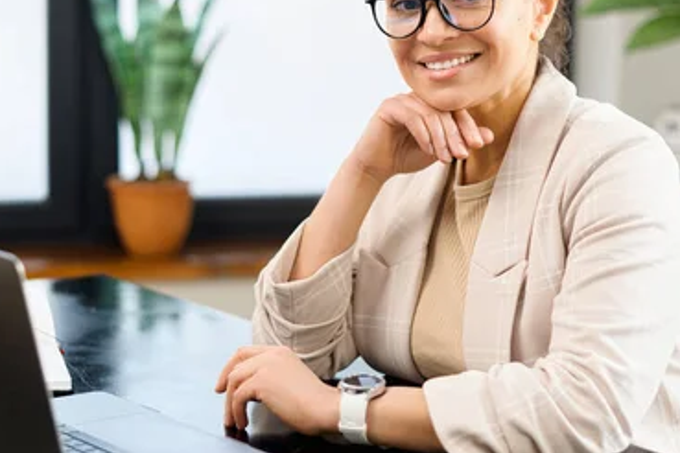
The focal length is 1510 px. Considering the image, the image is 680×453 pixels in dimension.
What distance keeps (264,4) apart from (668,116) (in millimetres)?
984

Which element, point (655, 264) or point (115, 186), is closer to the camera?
point (655, 264)

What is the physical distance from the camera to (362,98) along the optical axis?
148 inches

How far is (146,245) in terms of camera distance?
135 inches

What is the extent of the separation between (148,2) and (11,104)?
17.1 inches

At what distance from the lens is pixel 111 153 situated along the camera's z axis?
11.7 ft

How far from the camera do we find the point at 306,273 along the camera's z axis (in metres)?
1.79

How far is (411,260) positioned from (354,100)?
78.6 inches

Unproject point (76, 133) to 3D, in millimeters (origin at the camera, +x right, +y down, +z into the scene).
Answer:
(-622, -220, 3537)

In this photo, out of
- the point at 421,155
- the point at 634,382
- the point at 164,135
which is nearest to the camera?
the point at 634,382

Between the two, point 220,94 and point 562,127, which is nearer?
point 562,127

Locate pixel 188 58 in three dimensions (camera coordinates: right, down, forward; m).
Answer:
(-0.33, -0.37, 3.30)

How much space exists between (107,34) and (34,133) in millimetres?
352

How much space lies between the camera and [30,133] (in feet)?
11.5

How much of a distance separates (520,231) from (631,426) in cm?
28

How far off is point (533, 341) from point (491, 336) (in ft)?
0.15

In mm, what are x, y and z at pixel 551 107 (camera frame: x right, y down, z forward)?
(239, -134, 1718)

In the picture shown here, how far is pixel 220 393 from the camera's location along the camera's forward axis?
1656mm

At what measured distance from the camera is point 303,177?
374 cm

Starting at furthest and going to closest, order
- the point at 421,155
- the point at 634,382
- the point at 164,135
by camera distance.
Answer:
1. the point at 164,135
2. the point at 421,155
3. the point at 634,382

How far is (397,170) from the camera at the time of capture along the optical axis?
1807mm

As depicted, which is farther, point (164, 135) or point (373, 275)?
point (164, 135)

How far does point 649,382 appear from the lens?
149 cm
